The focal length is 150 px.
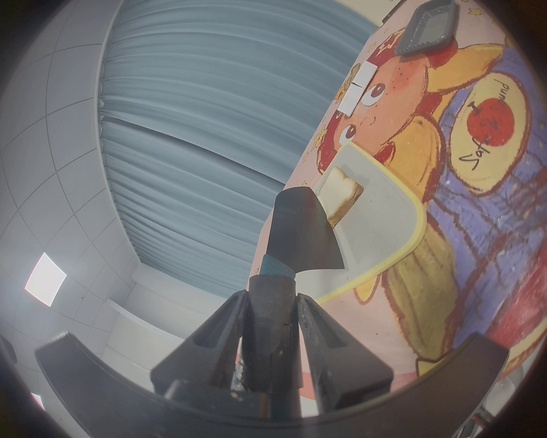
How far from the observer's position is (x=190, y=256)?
2.038 meters

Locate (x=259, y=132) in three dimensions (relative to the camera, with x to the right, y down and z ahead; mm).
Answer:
(-93, -582, 916)

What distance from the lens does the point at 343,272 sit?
0.393ft

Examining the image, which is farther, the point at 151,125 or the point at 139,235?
the point at 139,235

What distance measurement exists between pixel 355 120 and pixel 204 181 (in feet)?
4.085

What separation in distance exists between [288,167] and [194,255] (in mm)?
1839

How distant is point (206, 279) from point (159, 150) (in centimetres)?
226.2

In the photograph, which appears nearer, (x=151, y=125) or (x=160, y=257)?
(x=151, y=125)

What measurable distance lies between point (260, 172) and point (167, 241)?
1.804 metres

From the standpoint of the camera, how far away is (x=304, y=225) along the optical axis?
0.135m

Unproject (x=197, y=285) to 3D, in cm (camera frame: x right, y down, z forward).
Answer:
(-159.3, 140.4, 273.5)

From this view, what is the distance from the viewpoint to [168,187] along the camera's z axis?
1282 mm

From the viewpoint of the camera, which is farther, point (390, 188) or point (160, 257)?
point (160, 257)

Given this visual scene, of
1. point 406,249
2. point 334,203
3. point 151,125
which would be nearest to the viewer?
point 406,249

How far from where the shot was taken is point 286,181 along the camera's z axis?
1.089 meters

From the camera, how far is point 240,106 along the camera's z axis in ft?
2.680

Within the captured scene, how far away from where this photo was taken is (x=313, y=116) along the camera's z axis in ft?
2.649

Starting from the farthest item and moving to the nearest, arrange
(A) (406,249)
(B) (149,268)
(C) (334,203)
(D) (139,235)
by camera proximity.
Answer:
(B) (149,268) → (D) (139,235) → (C) (334,203) → (A) (406,249)

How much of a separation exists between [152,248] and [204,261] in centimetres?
110.0

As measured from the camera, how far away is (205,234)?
165.9 centimetres

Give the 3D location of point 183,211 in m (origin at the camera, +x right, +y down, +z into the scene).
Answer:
(-0.982, -0.081, 1.465)

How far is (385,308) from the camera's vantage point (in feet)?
0.232

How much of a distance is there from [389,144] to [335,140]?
0.165 metres
